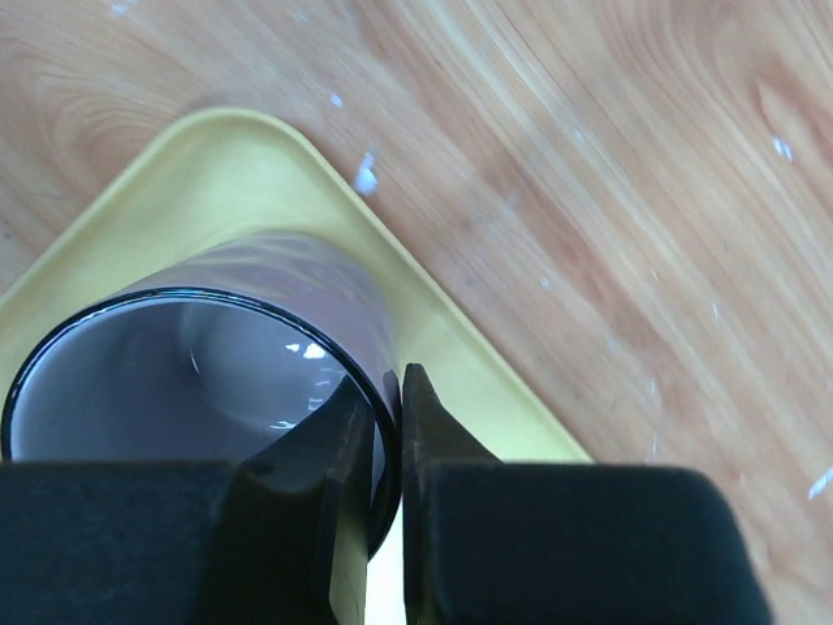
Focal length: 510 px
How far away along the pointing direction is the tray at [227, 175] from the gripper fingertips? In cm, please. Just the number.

7.0

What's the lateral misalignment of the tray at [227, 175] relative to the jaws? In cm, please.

left by 5.9

